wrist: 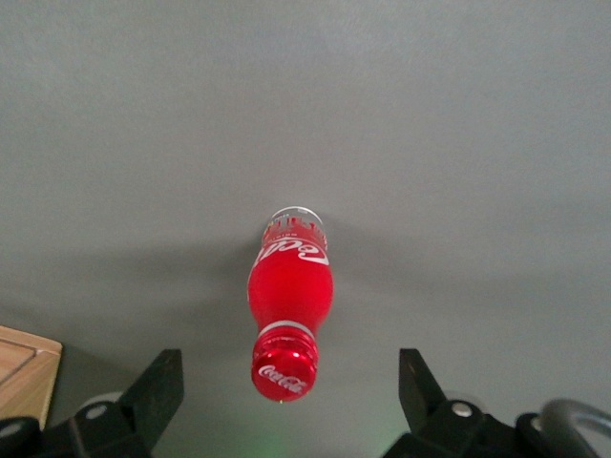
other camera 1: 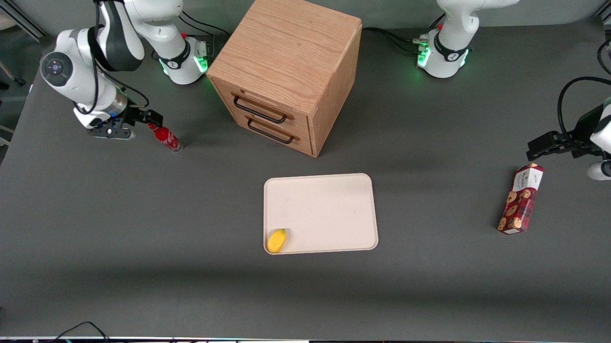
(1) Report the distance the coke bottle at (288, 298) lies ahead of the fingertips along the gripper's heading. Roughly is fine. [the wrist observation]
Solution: 4 centimeters.
